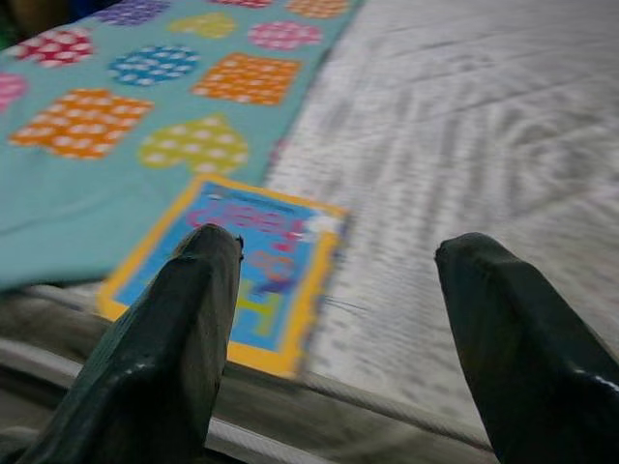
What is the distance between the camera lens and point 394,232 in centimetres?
36.7

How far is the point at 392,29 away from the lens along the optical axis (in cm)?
70.7

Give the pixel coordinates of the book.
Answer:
(247, 267)

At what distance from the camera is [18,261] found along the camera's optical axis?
32.2 centimetres

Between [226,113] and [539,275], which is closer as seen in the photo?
[539,275]

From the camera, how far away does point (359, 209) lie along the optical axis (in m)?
0.387

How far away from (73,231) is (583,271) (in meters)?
0.445

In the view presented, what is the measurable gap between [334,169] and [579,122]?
33.8 cm

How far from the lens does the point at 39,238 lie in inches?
13.40

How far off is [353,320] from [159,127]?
0.330 metres

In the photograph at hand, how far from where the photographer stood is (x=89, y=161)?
42.1 centimetres

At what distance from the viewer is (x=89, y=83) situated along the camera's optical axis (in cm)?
53.5

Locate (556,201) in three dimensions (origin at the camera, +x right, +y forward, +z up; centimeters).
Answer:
(25.2, 40.2, 2.8)

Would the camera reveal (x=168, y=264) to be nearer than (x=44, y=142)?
Yes

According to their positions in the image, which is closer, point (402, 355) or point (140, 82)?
point (402, 355)

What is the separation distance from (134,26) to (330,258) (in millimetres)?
588

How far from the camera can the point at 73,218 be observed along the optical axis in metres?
0.359

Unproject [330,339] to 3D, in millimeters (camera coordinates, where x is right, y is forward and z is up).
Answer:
(16, 292, -81)
